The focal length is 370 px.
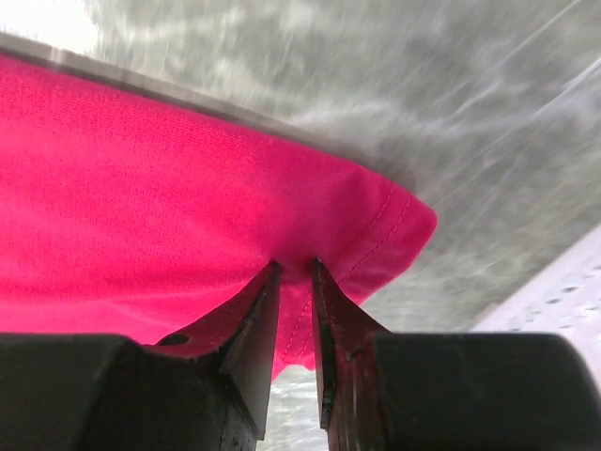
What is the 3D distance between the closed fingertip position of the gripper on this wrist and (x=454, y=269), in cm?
7.5

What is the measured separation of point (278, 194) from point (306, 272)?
0.139 ft

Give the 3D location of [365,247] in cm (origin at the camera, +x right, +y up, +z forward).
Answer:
(2.2, -0.9, 14.3)

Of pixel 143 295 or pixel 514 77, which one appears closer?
pixel 514 77

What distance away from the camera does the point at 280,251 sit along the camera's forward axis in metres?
0.141

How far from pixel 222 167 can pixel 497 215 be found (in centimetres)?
10.9

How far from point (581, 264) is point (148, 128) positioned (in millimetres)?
191

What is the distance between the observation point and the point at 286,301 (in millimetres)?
161

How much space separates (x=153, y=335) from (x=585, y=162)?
7.61 inches

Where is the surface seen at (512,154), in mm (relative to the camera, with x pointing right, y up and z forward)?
(71, 24, 127)

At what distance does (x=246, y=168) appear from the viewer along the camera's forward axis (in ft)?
0.372

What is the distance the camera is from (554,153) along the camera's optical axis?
0.423ft

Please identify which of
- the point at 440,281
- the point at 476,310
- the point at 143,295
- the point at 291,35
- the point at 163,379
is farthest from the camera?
the point at 476,310

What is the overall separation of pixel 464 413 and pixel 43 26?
10.8 cm

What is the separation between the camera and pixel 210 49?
9.1 centimetres

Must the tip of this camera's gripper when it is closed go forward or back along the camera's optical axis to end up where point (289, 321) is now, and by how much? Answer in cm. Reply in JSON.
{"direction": "forward", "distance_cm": 2.1}

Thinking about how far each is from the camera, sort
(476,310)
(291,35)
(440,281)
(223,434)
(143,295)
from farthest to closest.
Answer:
(476,310), (440,281), (143,295), (291,35), (223,434)

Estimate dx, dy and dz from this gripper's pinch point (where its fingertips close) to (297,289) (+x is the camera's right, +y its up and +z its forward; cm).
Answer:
(0.1, -1.0, 0.8)

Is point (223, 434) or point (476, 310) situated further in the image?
point (476, 310)

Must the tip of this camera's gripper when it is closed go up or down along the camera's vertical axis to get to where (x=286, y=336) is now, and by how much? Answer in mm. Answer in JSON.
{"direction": "down", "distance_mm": 36}

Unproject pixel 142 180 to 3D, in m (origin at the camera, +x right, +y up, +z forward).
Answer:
(-0.051, 0.013, 0.112)

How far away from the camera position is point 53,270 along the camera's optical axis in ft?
0.437

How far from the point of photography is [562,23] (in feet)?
0.321

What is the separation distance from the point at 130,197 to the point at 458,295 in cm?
15.4

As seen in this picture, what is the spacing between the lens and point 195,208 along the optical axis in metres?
0.121

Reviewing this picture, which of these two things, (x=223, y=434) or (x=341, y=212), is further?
(x=341, y=212)

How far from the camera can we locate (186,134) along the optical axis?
0.340 feet
